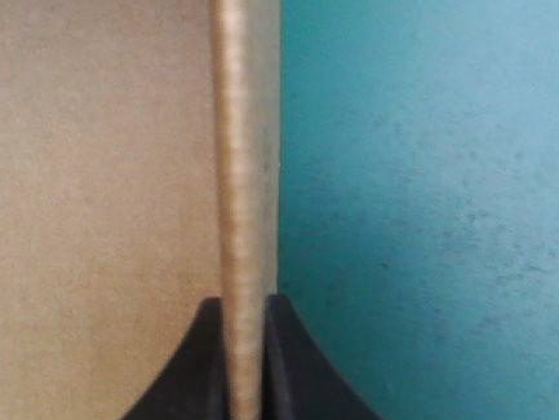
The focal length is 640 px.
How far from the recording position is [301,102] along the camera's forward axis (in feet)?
1.158

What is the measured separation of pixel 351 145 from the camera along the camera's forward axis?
13.40 inches

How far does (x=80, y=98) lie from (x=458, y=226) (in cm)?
20.0

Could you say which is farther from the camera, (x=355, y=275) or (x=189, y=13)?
(x=355, y=275)

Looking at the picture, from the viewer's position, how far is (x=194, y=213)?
0.187 m

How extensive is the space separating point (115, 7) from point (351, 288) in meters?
0.195

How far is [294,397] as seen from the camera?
0.282 ft

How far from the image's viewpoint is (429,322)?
0.313 m

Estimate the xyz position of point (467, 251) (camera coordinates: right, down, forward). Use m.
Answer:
(0.089, 0.019, 0.314)

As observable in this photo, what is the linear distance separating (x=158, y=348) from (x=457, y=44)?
0.748 feet

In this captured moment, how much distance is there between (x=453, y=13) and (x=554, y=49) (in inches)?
2.05

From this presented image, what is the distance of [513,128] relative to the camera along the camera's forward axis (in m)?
0.318

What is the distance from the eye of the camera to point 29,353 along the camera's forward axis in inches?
7.79

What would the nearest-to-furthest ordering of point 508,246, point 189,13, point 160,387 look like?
1. point 160,387
2. point 189,13
3. point 508,246

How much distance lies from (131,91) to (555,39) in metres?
0.228

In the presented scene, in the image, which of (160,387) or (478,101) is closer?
(160,387)

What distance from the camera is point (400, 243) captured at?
32.4cm

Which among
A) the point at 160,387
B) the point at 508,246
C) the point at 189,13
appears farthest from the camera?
the point at 508,246

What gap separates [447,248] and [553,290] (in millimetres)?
48

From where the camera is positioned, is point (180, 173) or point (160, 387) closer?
point (160, 387)

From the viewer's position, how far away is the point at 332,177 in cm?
34.0

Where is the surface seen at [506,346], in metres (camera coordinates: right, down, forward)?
(0.102, 0.061, 0.301)

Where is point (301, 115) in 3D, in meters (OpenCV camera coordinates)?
(0.012, -0.052, 0.352)
